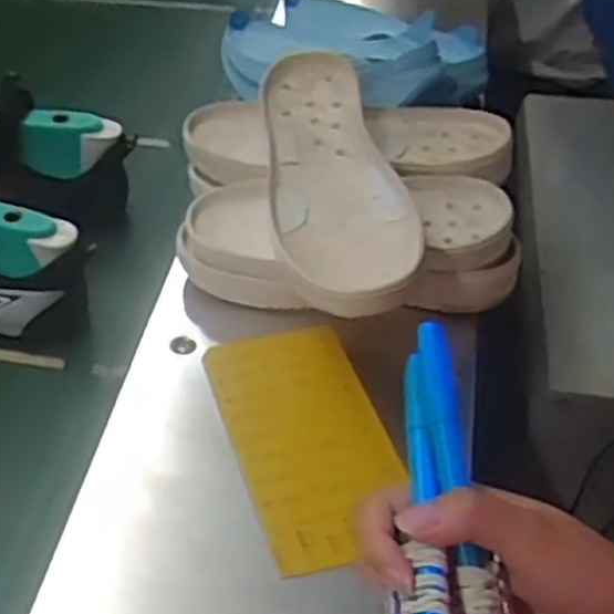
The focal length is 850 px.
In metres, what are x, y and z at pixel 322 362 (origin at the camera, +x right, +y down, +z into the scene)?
(0.010, 0.038, 0.584)

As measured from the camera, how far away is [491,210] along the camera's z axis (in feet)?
2.031

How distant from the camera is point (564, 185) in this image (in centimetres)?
83.3

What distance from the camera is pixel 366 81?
0.706 metres

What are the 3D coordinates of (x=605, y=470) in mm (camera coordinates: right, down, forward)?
(223, 124, 655)

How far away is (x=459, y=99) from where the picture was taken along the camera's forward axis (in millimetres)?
792

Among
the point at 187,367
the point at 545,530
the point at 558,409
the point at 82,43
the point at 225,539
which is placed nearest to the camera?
the point at 545,530

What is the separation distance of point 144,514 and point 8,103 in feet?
1.219

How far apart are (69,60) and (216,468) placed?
783 millimetres

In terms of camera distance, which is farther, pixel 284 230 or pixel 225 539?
pixel 284 230

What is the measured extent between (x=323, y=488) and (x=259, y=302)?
0.168 m

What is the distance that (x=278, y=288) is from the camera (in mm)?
621

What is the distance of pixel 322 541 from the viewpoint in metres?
0.484

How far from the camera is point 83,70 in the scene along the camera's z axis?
44.70 inches

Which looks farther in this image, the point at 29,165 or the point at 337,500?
the point at 29,165

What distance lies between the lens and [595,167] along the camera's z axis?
84.8 centimetres

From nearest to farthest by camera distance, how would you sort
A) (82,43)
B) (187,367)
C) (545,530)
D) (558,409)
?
(545,530)
(187,367)
(558,409)
(82,43)

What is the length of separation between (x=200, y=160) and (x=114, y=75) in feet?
1.696

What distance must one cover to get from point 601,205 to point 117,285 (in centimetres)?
43.0

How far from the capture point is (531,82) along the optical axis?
1202 mm

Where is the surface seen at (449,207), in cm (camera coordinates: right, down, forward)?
(9.9, -6.9, 62.7)

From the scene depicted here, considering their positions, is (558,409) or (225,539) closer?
(225,539)

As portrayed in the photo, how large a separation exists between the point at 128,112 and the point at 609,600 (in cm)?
103.3
